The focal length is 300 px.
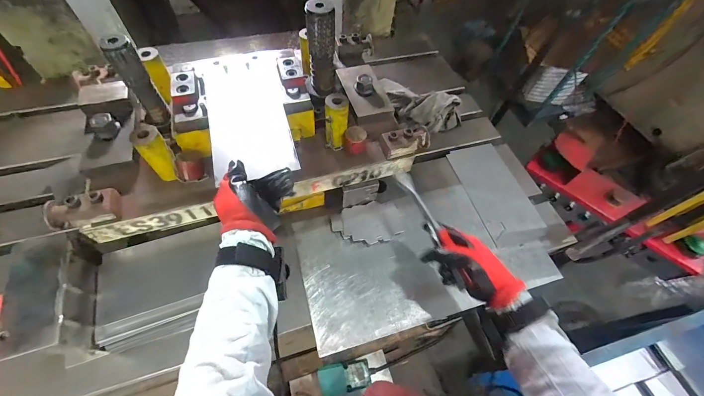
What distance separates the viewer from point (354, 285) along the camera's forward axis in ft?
1.89

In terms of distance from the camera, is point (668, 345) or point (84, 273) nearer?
point (84, 273)

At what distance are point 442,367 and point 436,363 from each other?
0.06 metres

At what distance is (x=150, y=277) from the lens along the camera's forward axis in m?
0.50

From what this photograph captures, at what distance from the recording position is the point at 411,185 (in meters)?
0.53

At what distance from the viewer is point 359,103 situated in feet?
2.04

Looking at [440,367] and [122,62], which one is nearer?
[122,62]

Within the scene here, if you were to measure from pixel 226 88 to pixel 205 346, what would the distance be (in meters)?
0.42

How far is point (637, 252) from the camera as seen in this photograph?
3.337 ft

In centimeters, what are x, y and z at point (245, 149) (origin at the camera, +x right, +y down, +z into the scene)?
(-16.4, -7.4, 46.4)

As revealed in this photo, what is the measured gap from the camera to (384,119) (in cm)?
61.8

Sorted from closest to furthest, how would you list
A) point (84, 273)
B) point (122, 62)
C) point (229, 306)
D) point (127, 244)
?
point (229, 306) → point (122, 62) → point (84, 273) → point (127, 244)

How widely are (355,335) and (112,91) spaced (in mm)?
634

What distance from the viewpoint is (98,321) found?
1.561ft

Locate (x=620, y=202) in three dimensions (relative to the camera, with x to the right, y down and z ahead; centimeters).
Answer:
(88.5, 1.4, 99.4)

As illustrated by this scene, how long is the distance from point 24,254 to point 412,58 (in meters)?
1.01

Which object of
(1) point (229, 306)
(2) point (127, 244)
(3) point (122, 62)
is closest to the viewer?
(1) point (229, 306)

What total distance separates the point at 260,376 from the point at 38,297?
0.38m

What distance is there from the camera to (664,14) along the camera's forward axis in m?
1.50

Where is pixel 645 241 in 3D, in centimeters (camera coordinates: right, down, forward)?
(93.3, 13.8, 96.1)

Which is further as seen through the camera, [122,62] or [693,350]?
[693,350]

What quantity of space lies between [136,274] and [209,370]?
0.31m

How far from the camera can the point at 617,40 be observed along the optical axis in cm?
198.3
